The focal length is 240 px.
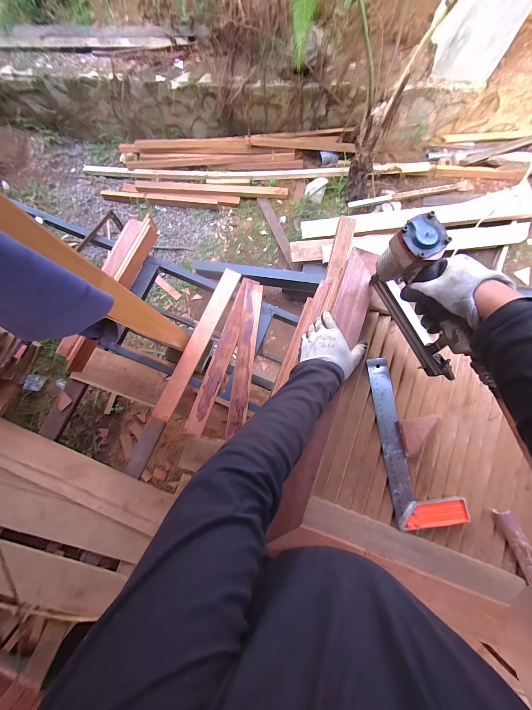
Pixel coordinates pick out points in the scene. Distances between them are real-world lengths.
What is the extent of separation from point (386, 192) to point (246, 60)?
1.416 m

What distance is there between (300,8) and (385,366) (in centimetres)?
235.2

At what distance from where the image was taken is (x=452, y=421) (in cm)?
46.8

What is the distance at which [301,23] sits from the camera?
5.025ft

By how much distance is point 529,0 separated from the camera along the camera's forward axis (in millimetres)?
1409

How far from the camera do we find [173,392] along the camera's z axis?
87.1cm

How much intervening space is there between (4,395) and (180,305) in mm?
1189

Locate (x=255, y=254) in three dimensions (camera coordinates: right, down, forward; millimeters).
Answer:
(-96, -881, 2150)

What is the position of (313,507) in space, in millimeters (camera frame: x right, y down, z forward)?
(83, 269, 429)

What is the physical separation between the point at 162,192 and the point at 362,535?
105.44 inches

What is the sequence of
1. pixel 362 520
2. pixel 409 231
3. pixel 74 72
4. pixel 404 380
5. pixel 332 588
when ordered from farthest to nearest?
pixel 74 72 → pixel 404 380 → pixel 362 520 → pixel 409 231 → pixel 332 588

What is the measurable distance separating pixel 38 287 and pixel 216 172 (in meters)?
2.365

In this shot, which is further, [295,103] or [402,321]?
[295,103]

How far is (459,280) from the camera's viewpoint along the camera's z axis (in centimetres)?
29.2

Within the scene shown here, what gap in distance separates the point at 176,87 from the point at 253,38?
2.083 ft

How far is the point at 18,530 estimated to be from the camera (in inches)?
47.73

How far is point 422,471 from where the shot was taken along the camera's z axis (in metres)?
0.453

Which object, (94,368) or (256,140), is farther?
(256,140)

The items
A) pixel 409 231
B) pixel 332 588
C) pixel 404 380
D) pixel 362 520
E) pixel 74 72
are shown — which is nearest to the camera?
pixel 332 588

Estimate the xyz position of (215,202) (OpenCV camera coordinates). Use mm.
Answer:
(-439, -1333, 2130)

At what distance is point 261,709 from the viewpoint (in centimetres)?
14.2

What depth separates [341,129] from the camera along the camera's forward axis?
6.689ft

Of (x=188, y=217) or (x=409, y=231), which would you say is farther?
(x=188, y=217)
